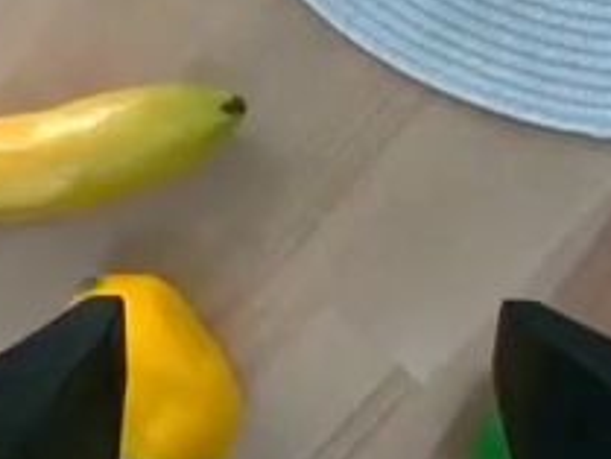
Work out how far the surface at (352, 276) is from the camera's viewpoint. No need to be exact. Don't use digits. Three hundred thirty-one millimetres
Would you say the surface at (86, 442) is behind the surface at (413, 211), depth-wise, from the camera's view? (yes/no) No
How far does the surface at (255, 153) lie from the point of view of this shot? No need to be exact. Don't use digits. Three hundred twenty-seven millimetres
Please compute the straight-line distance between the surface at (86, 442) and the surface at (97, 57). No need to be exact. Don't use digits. Two hundred fifty-six millimetres
